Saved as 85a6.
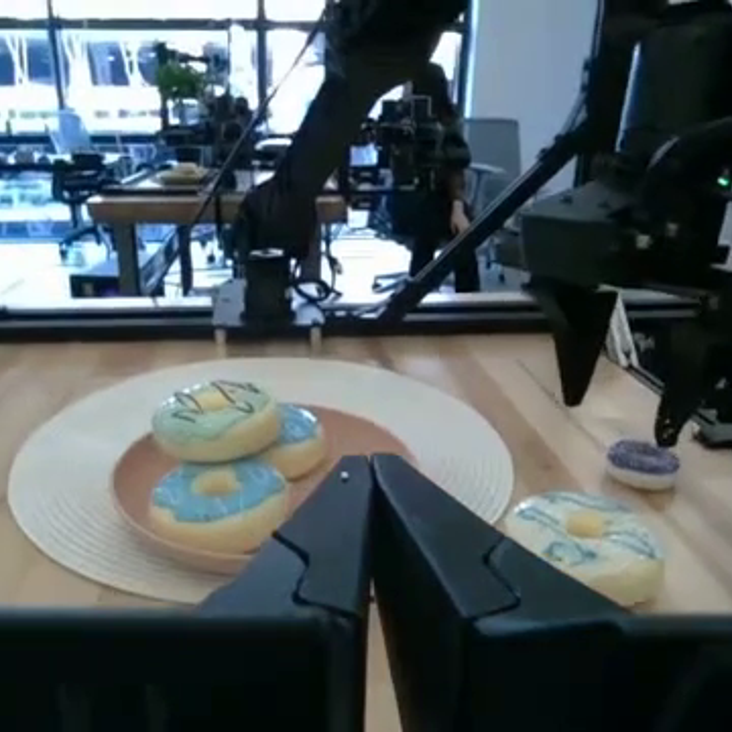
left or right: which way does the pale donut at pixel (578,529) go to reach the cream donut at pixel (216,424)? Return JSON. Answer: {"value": "left"}
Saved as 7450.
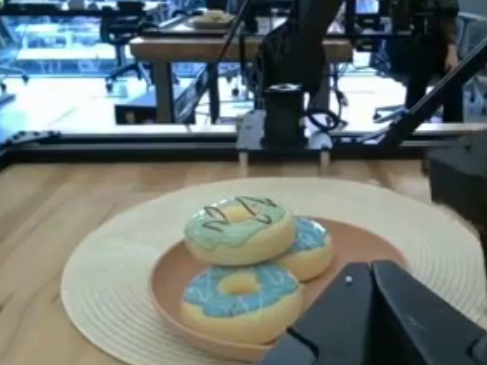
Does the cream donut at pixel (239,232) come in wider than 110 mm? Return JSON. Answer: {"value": false}
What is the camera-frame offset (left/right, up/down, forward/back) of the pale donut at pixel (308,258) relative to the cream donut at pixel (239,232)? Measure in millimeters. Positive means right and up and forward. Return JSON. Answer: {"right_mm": 49, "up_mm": -23, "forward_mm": 38}
